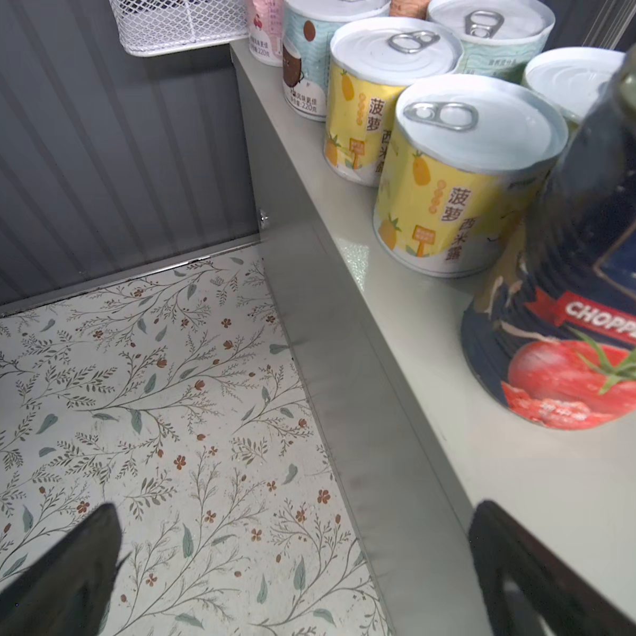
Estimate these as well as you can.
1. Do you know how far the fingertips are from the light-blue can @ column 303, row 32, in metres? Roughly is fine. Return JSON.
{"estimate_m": 0.27}
